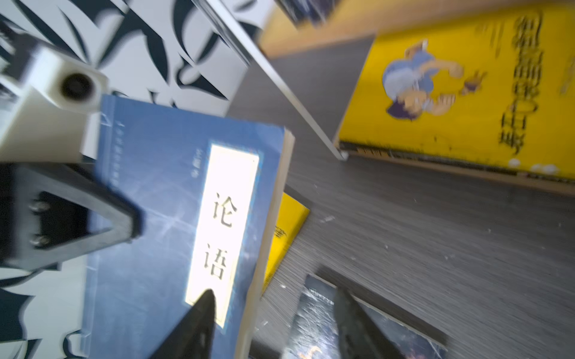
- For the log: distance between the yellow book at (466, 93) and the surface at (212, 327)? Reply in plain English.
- The distance of the yellow book at (466, 93) from the surface at (212, 327) is about 279 mm.
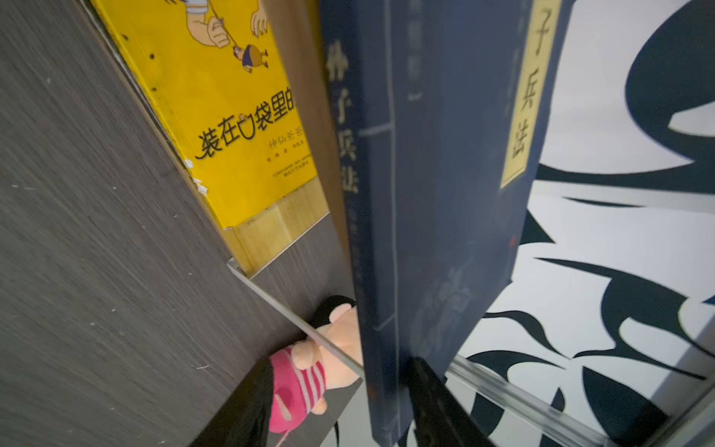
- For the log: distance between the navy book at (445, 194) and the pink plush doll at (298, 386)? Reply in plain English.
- The distance of the navy book at (445, 194) from the pink plush doll at (298, 386) is about 293 mm.
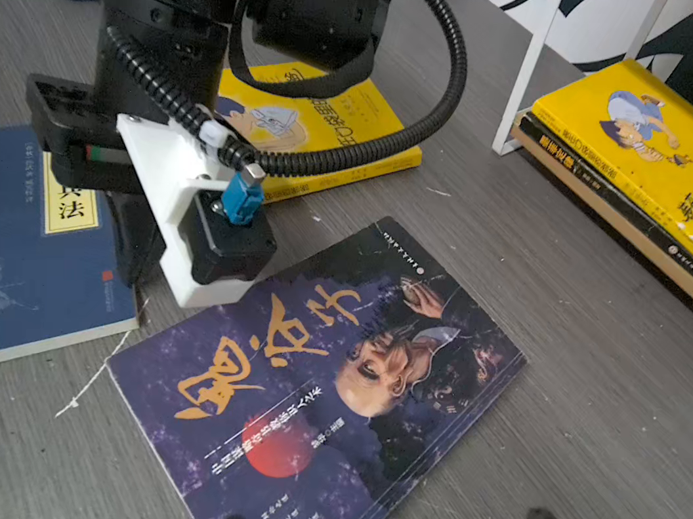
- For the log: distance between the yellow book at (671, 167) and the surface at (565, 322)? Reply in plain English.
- The distance of the yellow book at (671, 167) from the surface at (565, 322) is about 163 mm.
